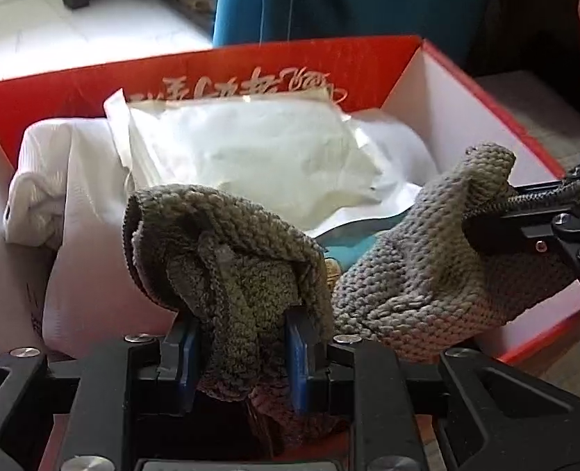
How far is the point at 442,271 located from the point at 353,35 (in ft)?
1.23

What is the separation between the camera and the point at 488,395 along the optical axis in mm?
81

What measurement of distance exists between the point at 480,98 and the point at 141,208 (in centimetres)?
26.2

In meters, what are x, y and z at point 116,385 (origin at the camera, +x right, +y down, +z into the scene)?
(-0.029, 0.026, 0.082)

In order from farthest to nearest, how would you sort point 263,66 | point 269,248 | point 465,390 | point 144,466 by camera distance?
point 263,66 > point 269,248 > point 465,390 > point 144,466

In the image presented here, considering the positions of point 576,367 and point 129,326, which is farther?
point 576,367

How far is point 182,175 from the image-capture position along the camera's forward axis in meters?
0.23

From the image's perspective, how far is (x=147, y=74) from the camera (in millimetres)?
275

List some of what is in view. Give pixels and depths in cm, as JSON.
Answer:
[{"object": "knit", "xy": [251, 274], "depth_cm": 13.3}]

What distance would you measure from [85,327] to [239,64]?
0.596 ft

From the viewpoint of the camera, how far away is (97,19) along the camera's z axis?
1.52m

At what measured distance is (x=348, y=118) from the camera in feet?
0.98

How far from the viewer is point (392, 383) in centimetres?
8.8

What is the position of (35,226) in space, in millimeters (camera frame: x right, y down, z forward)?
(-109, -2, 203)

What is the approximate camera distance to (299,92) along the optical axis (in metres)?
0.32

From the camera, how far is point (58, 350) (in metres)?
0.20

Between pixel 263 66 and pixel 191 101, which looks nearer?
pixel 191 101
